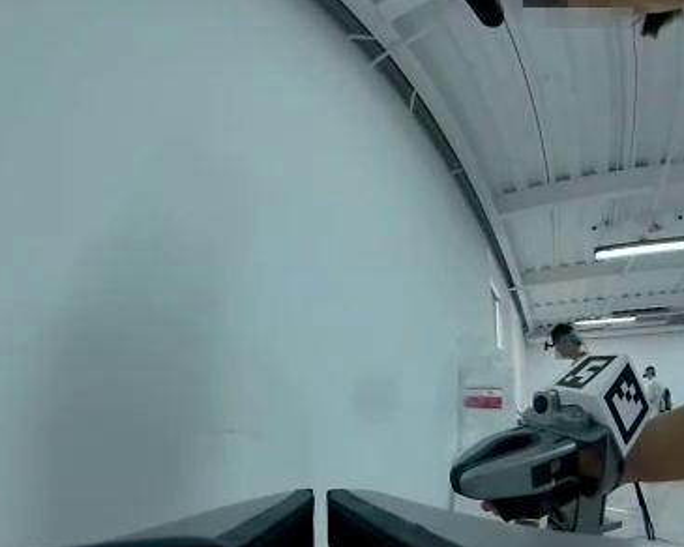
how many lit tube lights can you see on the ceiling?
two
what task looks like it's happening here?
moving or testing hand-held grippers
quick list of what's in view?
A white wall, a ribbed ceiling with lights, a grey hand-held device with a black-and-white marker cube, an arm, people in the background and dark gripper tips at the bottom.
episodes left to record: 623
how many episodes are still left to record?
There are 623 episodes left to record.
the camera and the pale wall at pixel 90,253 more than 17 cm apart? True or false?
true
